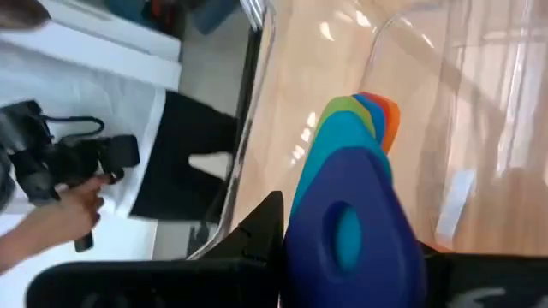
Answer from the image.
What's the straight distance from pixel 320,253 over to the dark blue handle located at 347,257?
0.8 cm.
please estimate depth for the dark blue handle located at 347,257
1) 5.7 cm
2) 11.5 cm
1)
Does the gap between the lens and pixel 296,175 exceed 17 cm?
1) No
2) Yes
2)
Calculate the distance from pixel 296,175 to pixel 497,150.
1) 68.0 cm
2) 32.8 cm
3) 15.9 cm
3)
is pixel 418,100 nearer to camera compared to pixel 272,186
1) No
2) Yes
2)
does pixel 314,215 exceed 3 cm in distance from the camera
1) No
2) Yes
2)
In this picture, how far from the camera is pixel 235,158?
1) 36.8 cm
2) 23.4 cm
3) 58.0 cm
1)
